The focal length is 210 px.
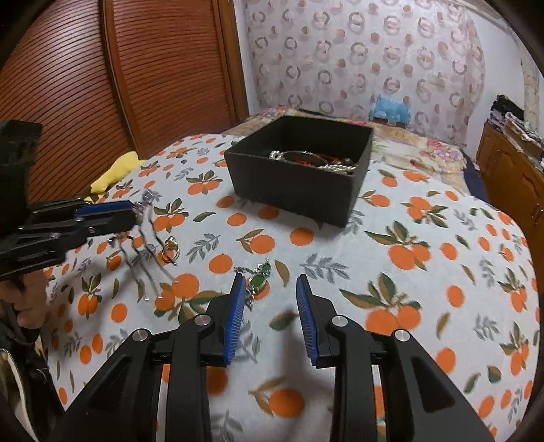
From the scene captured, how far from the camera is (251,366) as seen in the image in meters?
0.11

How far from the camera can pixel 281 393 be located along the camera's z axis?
10.0 cm

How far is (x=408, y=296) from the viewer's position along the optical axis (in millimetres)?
130

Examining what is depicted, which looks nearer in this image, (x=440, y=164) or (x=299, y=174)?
(x=299, y=174)

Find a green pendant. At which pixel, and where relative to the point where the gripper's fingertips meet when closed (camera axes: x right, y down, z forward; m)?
[258,280], offset (-0.011, 0.003, 0.030)

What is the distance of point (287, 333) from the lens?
0.420 feet

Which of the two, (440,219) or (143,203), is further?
(440,219)

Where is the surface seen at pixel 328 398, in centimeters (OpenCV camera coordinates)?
(3.5, 10.3, 9.3)

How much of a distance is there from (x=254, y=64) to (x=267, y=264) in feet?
7.75

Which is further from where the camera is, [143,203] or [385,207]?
[385,207]

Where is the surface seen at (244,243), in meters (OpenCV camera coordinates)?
(-0.024, 0.013, 0.186)

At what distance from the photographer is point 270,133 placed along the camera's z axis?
0.819ft

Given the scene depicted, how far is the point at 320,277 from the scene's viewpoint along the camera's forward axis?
15.4 cm

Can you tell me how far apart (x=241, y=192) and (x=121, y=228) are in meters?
0.13

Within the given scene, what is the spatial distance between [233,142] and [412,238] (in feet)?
1.03

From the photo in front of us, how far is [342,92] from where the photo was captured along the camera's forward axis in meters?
1.58

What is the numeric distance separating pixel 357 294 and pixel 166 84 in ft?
3.64

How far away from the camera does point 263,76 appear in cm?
178.8
